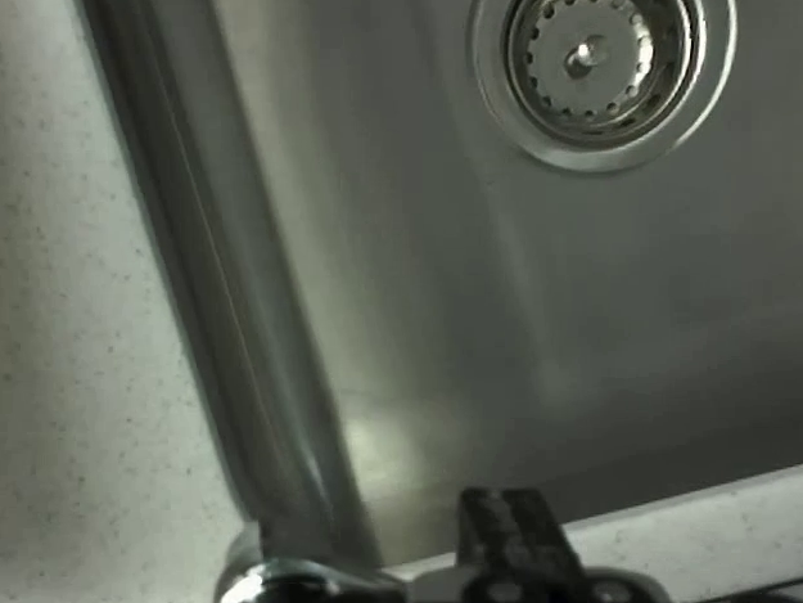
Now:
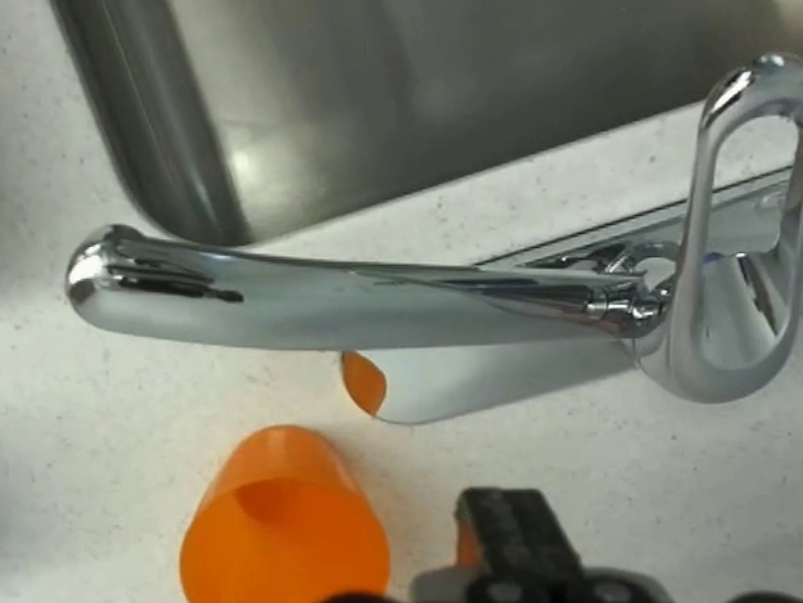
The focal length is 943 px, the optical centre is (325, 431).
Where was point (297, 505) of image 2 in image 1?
out of view
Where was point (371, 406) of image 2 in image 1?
out of view
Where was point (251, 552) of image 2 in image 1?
out of view
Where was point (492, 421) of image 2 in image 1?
out of view
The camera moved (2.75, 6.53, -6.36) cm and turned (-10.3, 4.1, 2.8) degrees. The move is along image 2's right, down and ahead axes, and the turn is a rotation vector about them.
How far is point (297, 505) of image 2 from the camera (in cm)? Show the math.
Same point in image 1: out of view, so can't triangulate
Estimated depth ≈ 37.1 cm
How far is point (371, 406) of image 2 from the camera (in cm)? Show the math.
Same point in image 1: out of view, so can't triangulate
Estimated depth ≈ 40.4 cm
